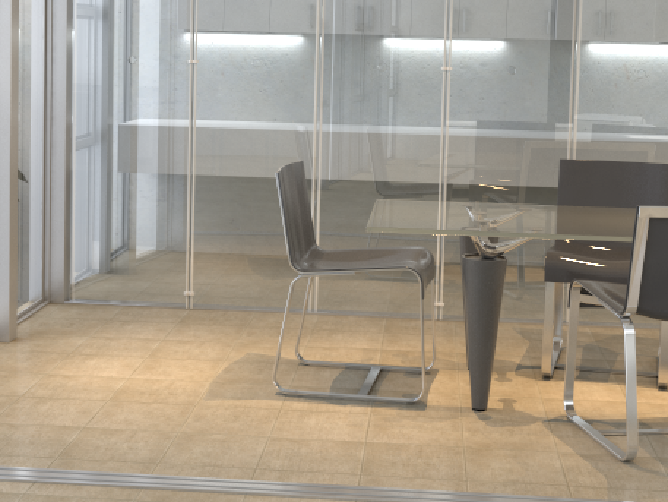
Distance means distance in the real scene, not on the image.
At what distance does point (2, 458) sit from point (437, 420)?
1.66m

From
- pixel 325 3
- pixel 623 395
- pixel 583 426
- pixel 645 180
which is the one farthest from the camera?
pixel 325 3

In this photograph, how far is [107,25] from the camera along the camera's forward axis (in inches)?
268

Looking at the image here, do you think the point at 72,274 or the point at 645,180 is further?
the point at 72,274

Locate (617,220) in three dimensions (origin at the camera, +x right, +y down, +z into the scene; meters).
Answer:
(1.19, -0.13, 5.45)

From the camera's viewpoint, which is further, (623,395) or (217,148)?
(217,148)

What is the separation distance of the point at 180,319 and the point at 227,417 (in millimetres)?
1732

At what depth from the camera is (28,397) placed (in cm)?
526

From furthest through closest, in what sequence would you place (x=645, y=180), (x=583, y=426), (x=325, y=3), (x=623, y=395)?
(x=325, y=3) → (x=645, y=180) → (x=623, y=395) → (x=583, y=426)

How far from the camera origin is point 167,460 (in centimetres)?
456

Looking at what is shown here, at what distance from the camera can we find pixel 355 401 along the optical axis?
5.34 m

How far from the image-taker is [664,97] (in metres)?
6.63

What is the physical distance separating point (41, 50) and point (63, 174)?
674 mm

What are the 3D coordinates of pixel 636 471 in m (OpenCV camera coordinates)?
(1.05, 0.76, 4.58)

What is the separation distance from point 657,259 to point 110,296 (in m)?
3.42

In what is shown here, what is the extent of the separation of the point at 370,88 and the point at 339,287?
1.07 metres

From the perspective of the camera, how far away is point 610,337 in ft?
21.7

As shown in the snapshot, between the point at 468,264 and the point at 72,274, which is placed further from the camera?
the point at 72,274

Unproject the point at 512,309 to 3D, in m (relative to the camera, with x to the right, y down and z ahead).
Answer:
(0.94, 0.30, 6.88)

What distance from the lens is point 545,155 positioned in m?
6.75

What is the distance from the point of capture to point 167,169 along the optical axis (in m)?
6.88

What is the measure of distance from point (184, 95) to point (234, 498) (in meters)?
3.08

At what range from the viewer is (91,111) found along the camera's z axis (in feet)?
22.6
